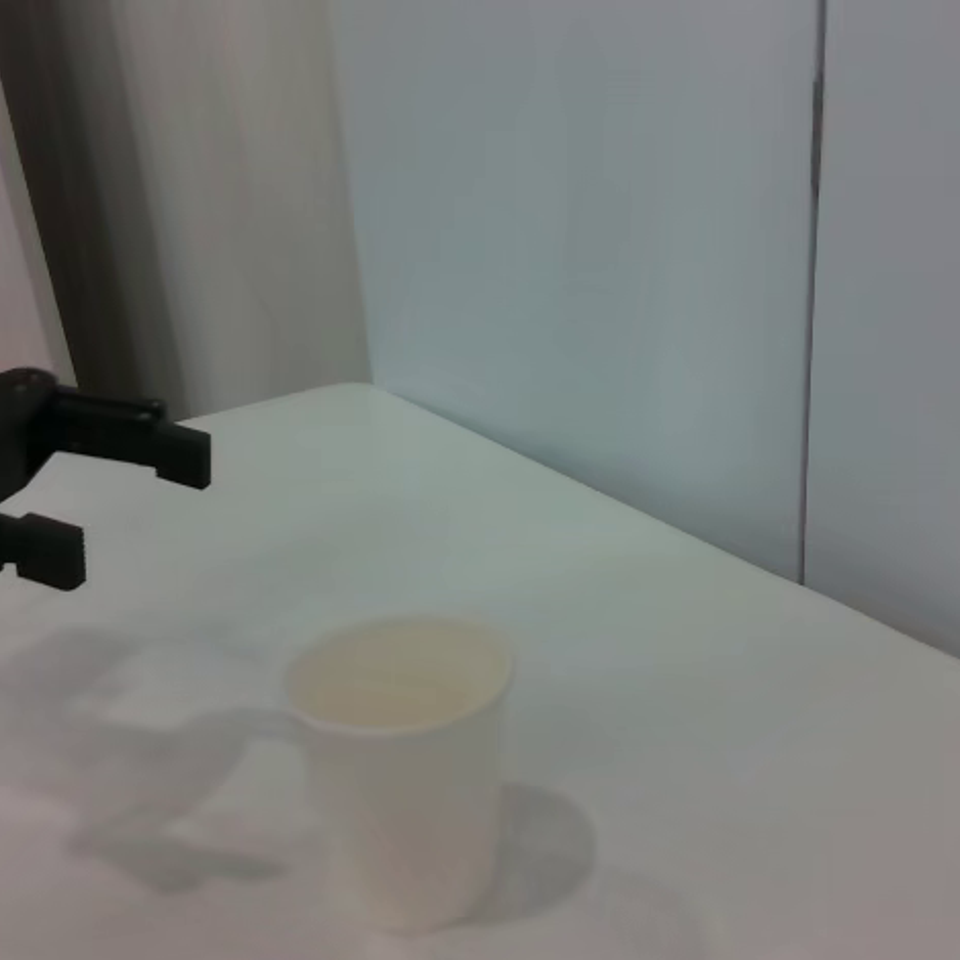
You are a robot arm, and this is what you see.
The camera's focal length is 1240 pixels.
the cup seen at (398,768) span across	6.0cm.
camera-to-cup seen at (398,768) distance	36.8cm.
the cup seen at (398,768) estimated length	9.9cm.
